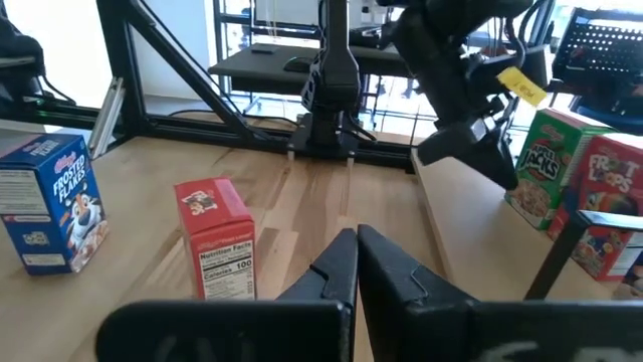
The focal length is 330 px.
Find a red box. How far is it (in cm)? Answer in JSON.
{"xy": [217, 224], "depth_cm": 21.3}
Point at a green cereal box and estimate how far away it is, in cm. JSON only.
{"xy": [564, 131], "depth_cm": 33.9}
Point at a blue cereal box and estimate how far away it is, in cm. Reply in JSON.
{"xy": [52, 212], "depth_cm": 27.9}
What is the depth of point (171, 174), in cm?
50.3
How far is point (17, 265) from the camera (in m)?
0.319
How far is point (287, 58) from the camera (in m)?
1.094
